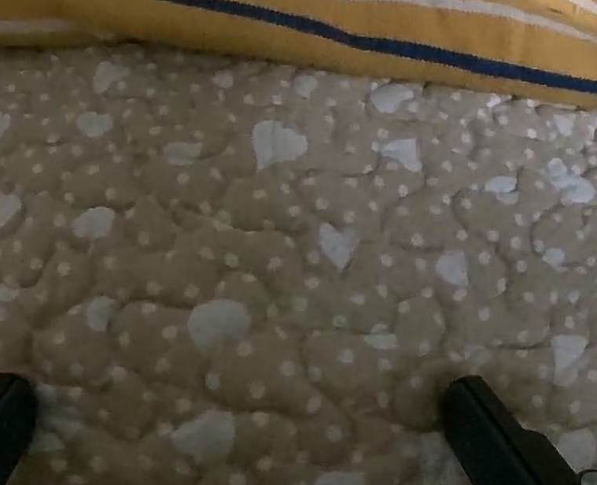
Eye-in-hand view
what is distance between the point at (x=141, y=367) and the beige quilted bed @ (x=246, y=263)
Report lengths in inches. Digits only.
1.4
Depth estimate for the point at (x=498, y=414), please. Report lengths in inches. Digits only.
3.5
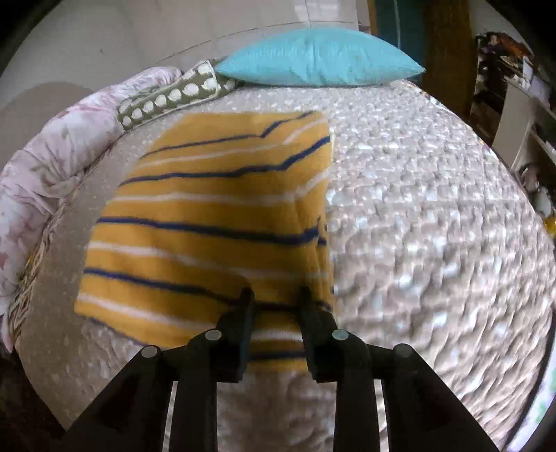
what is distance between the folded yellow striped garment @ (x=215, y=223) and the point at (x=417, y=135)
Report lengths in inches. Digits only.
11.0
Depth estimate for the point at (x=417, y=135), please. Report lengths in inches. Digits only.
8.5
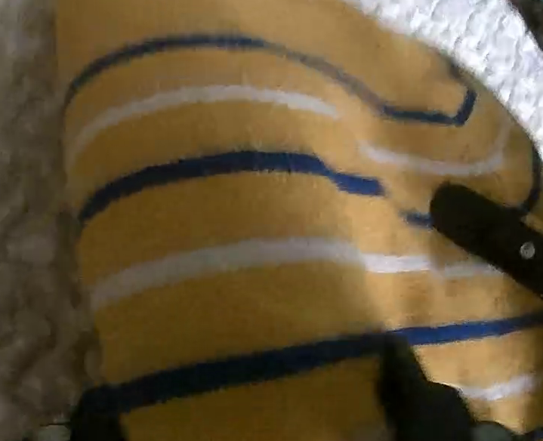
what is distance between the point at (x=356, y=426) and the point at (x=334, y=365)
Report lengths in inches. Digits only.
0.6
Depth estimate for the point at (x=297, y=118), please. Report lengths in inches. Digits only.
5.4
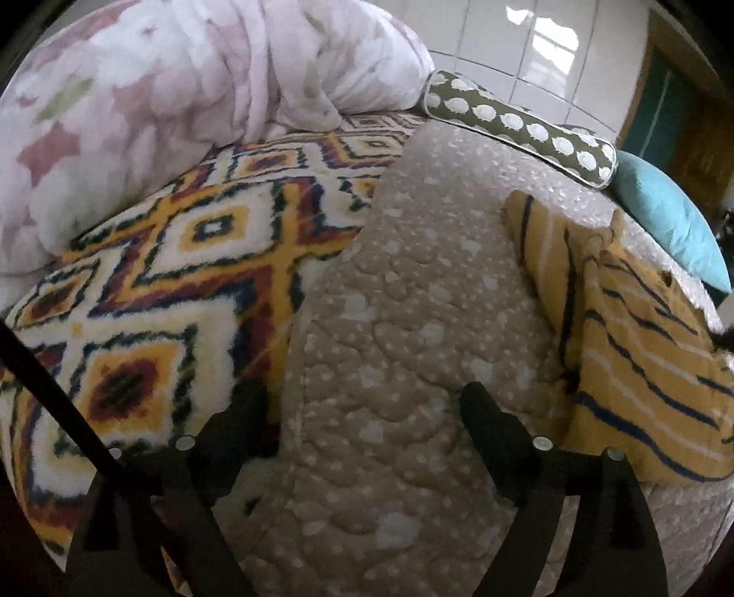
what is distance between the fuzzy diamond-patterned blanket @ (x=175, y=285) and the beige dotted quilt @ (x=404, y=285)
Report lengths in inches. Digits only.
5.2
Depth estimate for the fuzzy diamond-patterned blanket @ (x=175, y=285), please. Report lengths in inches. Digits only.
5.4
